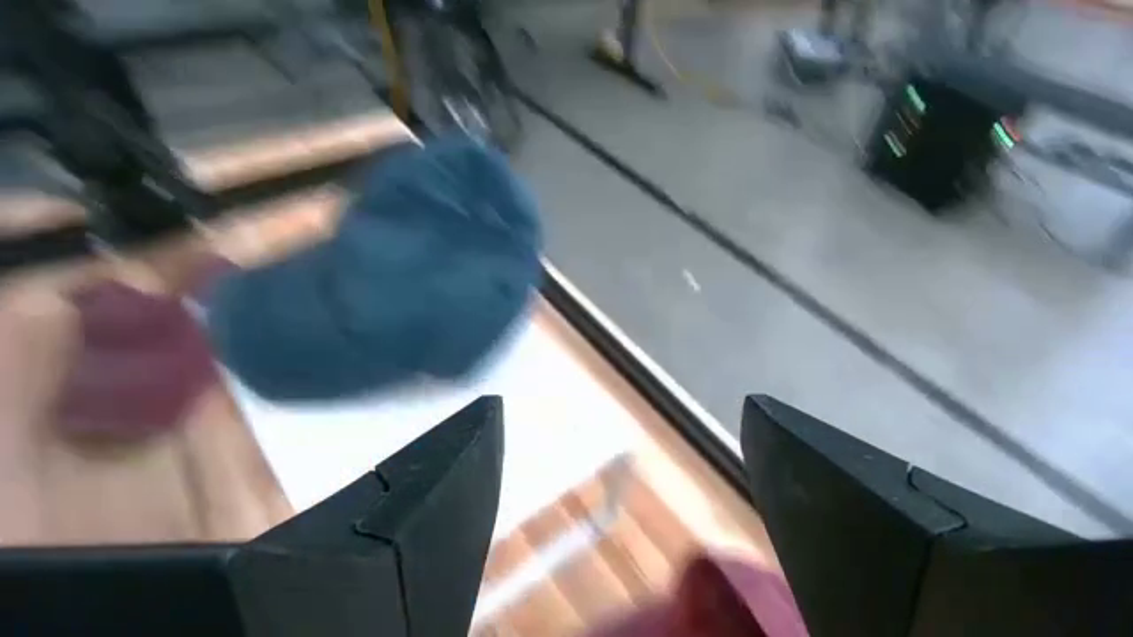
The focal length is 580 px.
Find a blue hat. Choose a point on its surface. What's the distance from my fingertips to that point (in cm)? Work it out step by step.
Where the fingertips would meet: at (632, 416), depth: about 10.9 cm
Blue hat: at (383, 308), depth: about 40.2 cm
Forward = object depth - fingertip depth = 40.2 - 10.9 = 29.3 cm
Right of the fingertips: about -14.6 cm
Down from the fingertips: about -2.6 cm
Total distance = sqrt(forward^2 + right^2 + down^2) = sqrt(29.3^2 + (-14.6)^2 + (-2.6)^2) = 32.8 cm
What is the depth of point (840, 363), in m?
1.86
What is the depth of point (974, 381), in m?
1.84
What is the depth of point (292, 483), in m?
0.36
